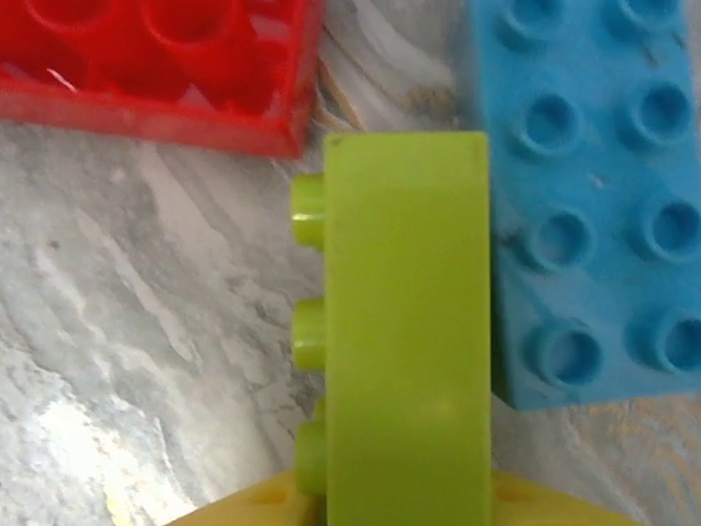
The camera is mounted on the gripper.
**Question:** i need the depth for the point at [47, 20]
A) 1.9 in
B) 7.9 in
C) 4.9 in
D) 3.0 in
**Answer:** D)

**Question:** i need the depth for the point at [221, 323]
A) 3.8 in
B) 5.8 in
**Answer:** A)

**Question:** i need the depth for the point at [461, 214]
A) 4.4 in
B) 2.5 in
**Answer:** B)

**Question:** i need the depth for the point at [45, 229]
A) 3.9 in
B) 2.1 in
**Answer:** A)

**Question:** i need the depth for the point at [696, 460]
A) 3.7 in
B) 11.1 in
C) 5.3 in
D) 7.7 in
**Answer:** A)

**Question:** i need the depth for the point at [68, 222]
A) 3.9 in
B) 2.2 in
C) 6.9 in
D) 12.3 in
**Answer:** A)

